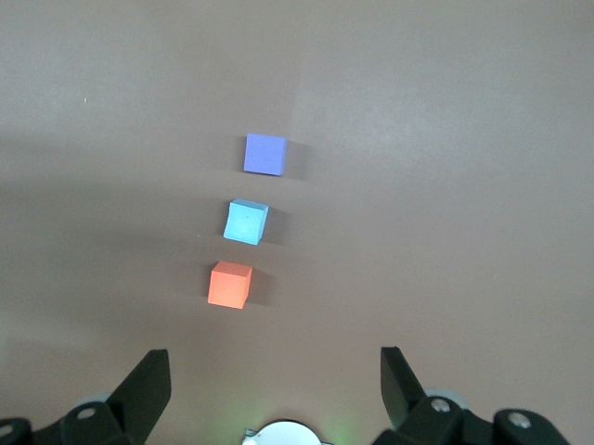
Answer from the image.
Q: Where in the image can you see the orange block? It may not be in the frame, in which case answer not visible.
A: (230, 284)
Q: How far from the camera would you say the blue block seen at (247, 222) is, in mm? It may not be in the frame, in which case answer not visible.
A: 600 millimetres
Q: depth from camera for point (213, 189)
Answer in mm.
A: 652 millimetres
